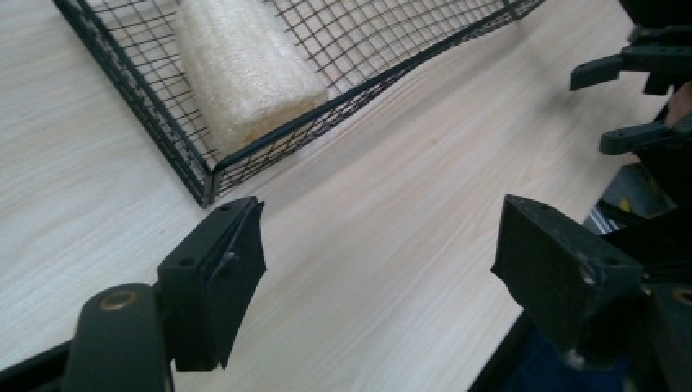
Distance of the spot at pixel 487,244 from camera < 10 centimetres? (yes/no) no
How far does the spot at pixel 353,242 lie from the point of view of this shot? 24.3 centimetres
please estimate depth for the spot at pixel 343,182 25.0 centimetres
